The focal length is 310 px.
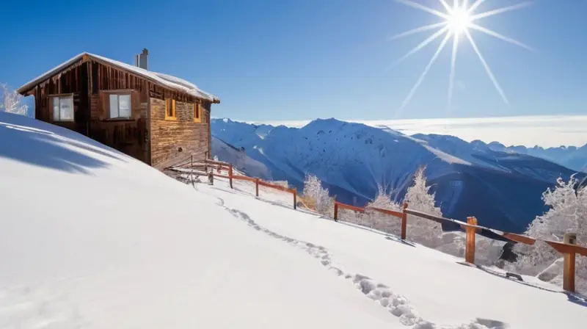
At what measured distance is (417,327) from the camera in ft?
10.8

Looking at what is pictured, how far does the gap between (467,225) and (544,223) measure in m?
17.4

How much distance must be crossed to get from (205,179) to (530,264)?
65.0 ft

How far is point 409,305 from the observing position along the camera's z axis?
147 inches

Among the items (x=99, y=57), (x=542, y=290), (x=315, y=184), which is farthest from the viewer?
(x=315, y=184)

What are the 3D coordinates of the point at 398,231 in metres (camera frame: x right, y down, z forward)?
(8.05, 5.17, 23.98)

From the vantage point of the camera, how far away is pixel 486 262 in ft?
53.9

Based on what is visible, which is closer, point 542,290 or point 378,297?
point 378,297

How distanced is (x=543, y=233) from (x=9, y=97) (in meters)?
56.9

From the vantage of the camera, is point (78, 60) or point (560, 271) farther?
point (78, 60)

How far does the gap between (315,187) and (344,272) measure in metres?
50.5

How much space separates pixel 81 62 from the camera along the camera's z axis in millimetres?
15211

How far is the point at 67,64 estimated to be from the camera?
15.1 metres

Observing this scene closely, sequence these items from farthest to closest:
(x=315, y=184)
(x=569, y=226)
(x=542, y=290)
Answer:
(x=315, y=184) → (x=569, y=226) → (x=542, y=290)

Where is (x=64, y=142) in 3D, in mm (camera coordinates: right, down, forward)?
(-7183, -680, 9789)

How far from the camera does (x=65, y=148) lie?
8852 millimetres

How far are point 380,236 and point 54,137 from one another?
10854mm

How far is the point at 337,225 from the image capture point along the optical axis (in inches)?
406

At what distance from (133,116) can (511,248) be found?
26523mm

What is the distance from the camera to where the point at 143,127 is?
49.3 ft

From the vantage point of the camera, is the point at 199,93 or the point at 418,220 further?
the point at 418,220

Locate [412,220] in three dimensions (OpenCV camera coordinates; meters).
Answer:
(10.05, 4.76, 26.41)

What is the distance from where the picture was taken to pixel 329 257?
214 inches
